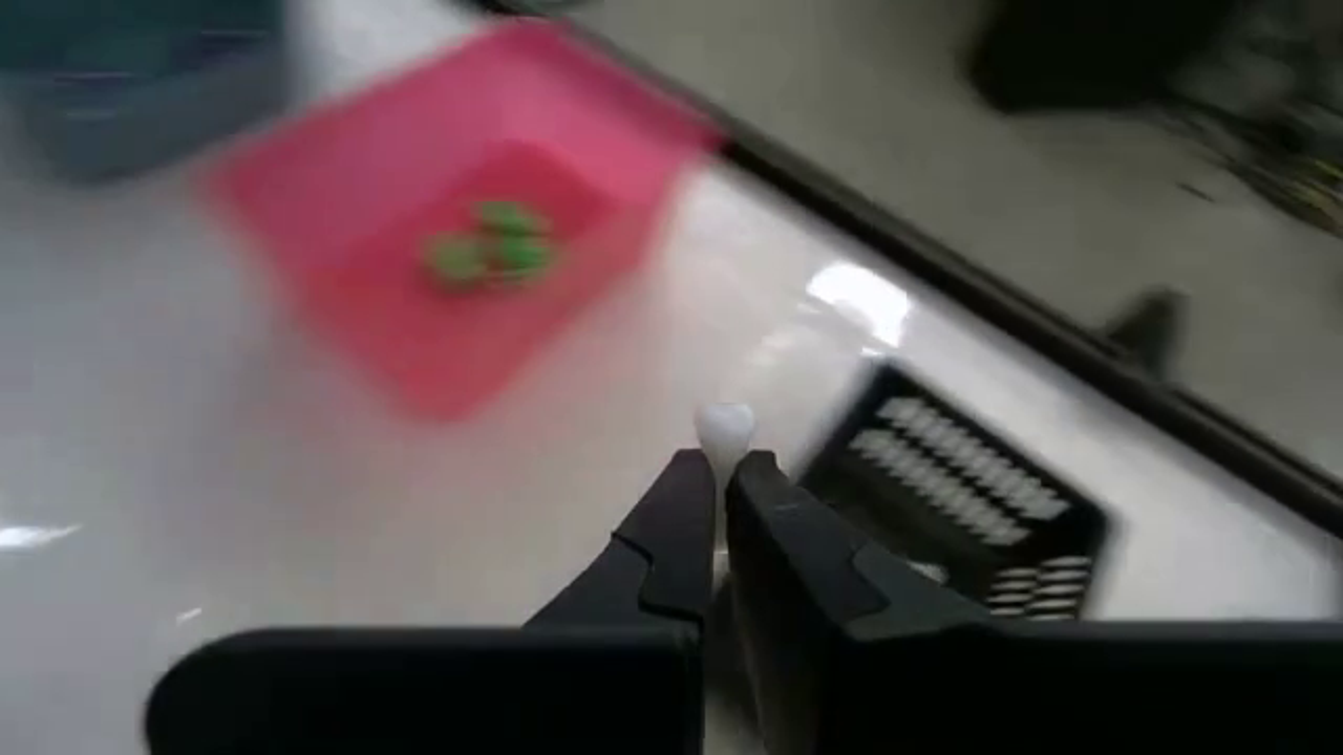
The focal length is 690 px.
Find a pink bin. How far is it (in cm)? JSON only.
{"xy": [519, 122], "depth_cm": 37.9}
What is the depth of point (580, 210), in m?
0.367
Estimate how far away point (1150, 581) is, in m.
0.311
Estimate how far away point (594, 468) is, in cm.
29.3
